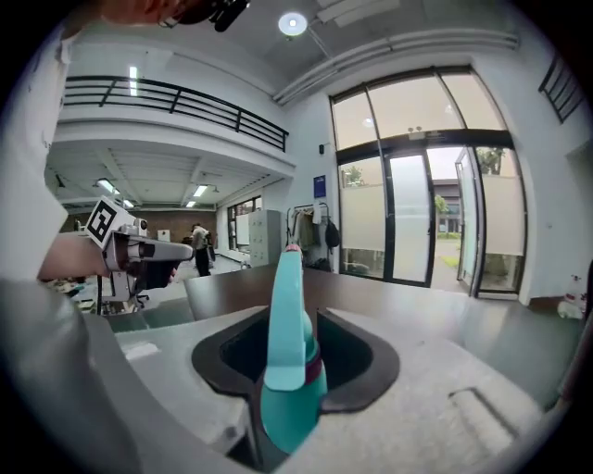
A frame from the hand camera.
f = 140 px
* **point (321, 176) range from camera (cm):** 263.5
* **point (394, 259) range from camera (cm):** 214.7
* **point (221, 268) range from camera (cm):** 451.7
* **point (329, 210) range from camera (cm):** 261.3
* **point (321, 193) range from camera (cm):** 267.3
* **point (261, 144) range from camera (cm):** 233.2
